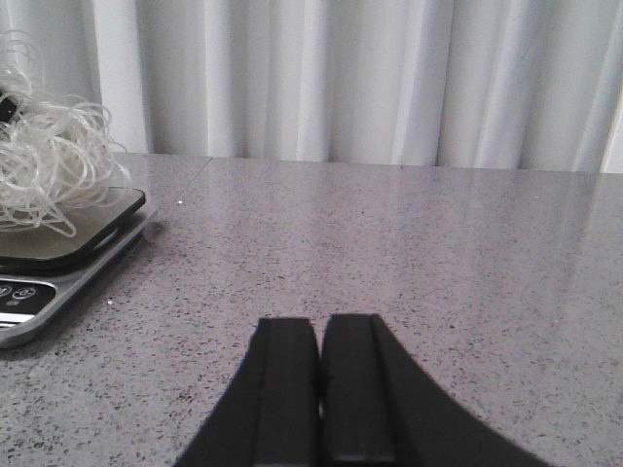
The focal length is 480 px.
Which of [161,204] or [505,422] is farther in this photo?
[161,204]

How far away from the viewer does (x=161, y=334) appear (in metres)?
0.289

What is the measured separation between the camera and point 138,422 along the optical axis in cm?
22.5

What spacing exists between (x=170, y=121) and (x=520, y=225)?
1.621 feet

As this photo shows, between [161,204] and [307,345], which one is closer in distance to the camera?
[307,345]

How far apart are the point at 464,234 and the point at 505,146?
30.5 cm

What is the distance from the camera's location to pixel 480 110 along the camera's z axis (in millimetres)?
694

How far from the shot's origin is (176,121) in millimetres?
711

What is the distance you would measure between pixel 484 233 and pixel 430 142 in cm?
27.5

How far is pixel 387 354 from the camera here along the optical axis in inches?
3.49

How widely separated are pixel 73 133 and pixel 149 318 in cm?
14.3

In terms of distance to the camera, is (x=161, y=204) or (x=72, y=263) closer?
(x=72, y=263)

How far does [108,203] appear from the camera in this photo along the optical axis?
381 millimetres

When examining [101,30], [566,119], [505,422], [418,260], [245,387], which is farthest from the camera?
[566,119]

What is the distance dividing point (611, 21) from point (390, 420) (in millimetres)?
745

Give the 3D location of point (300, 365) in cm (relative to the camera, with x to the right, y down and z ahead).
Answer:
(-0.1, 2.6, 8.7)

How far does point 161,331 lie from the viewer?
0.959 ft

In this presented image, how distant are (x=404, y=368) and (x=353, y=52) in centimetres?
64.9

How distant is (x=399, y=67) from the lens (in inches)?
26.63

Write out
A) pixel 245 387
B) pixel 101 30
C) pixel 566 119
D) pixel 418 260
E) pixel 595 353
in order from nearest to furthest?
pixel 245 387
pixel 595 353
pixel 418 260
pixel 101 30
pixel 566 119

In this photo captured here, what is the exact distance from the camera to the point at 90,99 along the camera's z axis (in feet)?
2.334

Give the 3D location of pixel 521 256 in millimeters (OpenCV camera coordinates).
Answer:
(184, 29, 416)

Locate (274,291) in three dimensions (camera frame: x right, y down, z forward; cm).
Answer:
(-2.5, 4.9, 34.2)
